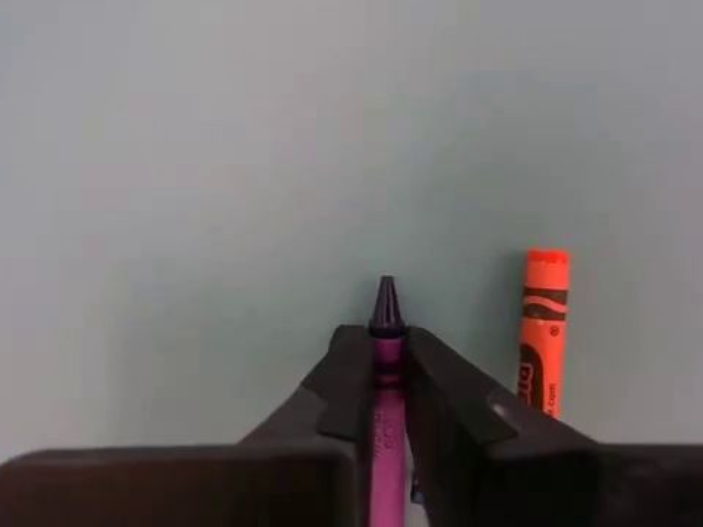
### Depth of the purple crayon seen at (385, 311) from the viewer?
approx. 100 mm

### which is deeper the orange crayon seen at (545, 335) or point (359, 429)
the orange crayon seen at (545, 335)

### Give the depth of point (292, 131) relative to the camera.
approx. 97 mm

